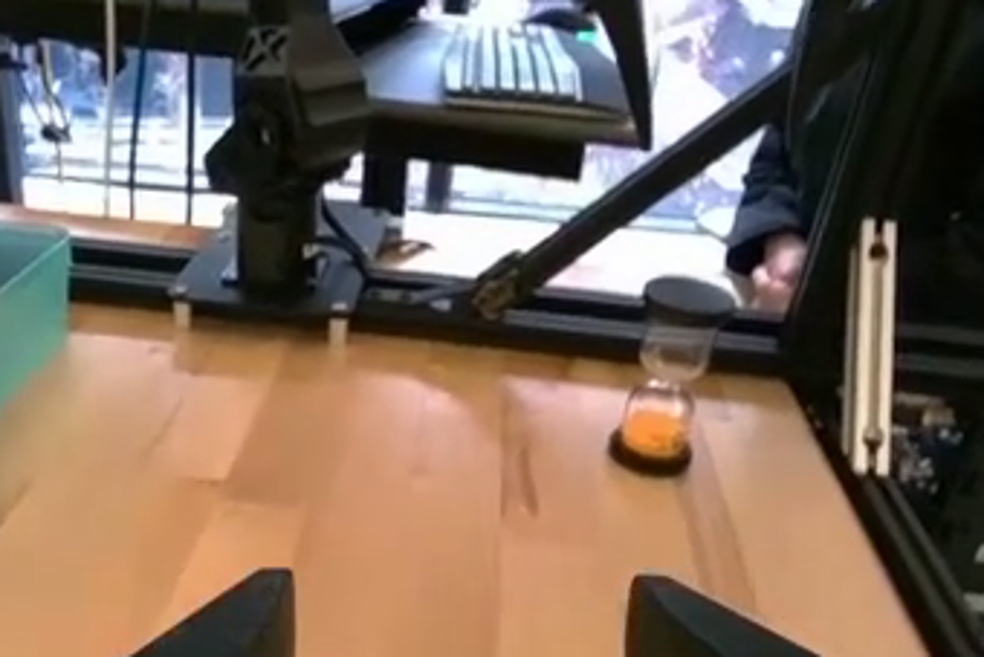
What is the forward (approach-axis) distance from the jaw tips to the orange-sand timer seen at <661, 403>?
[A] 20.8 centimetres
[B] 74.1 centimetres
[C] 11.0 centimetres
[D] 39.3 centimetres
[D] 39.3 centimetres
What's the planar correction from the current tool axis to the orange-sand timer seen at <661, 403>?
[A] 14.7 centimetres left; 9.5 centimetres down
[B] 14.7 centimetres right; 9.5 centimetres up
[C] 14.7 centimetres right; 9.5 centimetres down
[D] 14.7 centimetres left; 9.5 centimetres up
[C] 14.7 centimetres right; 9.5 centimetres down
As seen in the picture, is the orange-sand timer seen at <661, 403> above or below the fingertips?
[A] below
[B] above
[B] above
